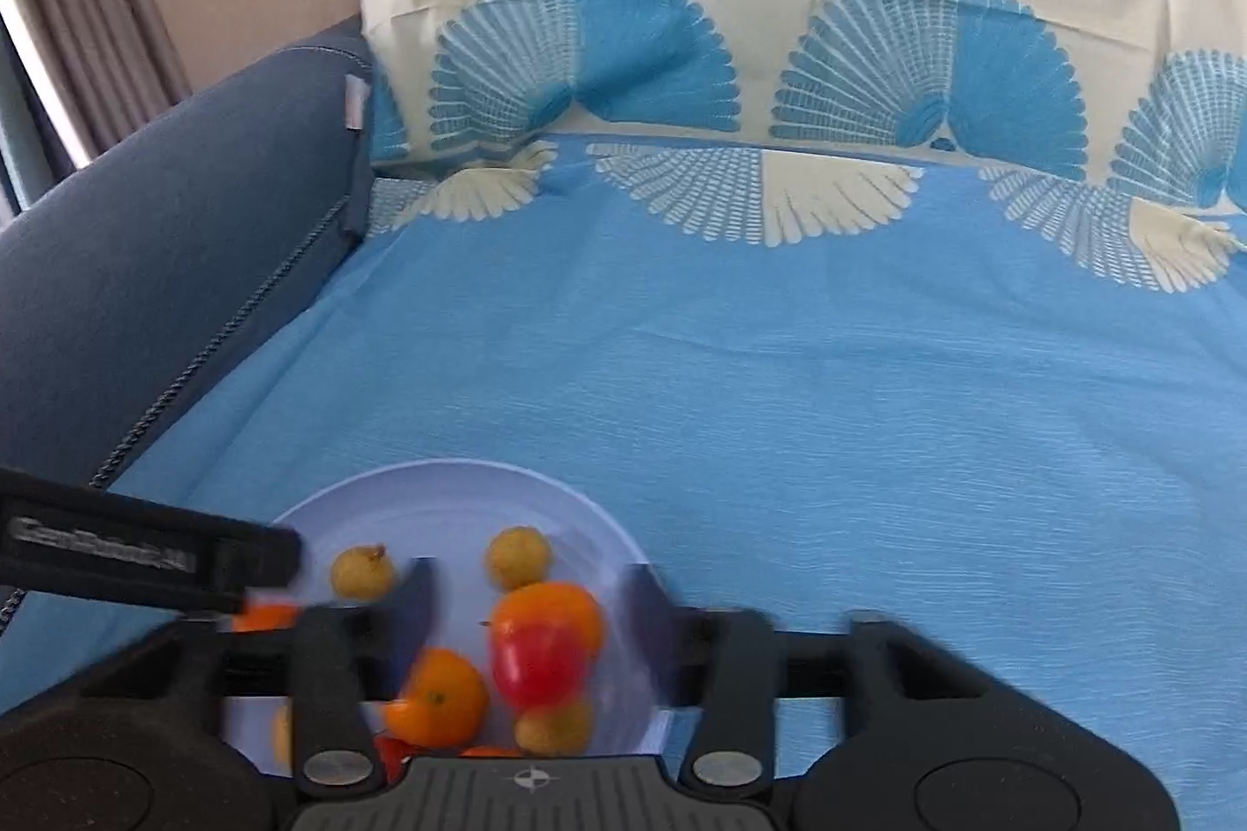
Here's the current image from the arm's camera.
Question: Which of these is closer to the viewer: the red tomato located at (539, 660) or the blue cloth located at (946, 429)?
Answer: red tomato

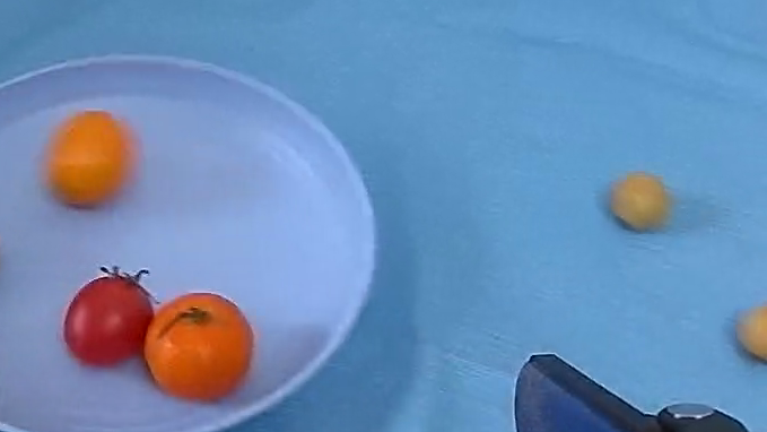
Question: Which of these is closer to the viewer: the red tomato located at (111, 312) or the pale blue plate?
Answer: red tomato

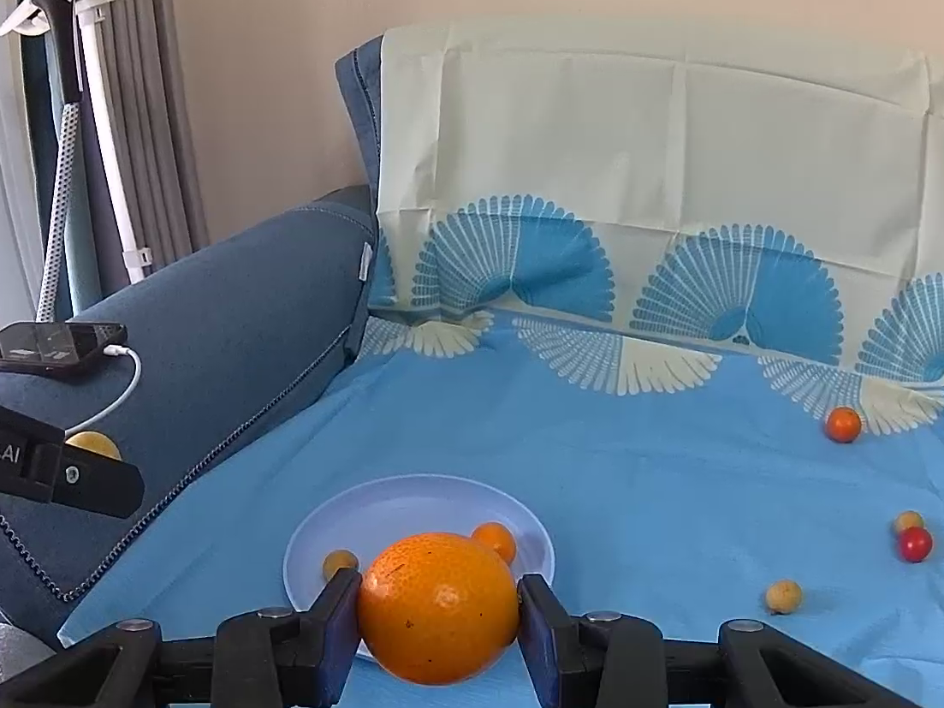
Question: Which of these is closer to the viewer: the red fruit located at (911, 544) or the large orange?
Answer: large orange

